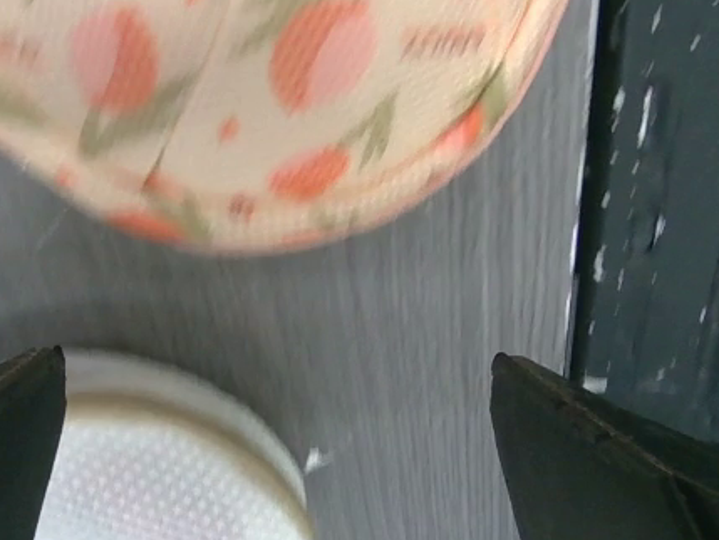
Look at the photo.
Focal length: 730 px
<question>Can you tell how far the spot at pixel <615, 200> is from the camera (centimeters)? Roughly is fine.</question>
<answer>~24 cm.</answer>
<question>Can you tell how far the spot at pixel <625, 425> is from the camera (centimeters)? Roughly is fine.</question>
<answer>~11 cm.</answer>
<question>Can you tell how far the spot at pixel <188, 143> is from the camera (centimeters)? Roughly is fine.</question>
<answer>~18 cm.</answer>
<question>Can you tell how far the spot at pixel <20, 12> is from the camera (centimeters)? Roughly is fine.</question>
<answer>~16 cm.</answer>
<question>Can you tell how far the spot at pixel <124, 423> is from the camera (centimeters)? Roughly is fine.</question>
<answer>~21 cm.</answer>
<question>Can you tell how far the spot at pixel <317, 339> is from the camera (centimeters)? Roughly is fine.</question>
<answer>~27 cm.</answer>
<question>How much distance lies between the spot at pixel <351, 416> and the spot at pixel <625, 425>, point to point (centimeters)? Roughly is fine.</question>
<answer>~19 cm.</answer>
